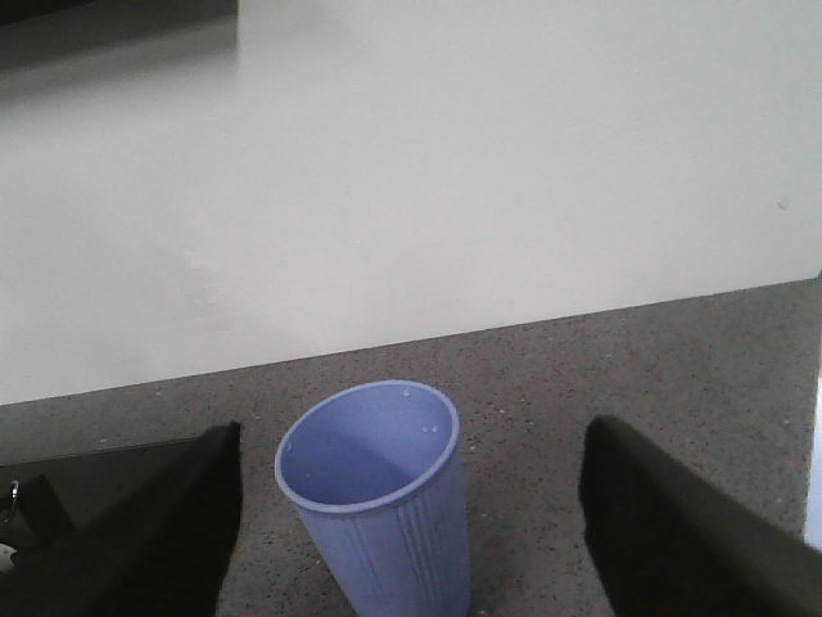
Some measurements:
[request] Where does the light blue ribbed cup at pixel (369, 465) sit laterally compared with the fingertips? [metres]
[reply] 0.023 to the left
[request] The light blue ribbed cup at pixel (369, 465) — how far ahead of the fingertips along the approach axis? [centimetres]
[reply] 18.1
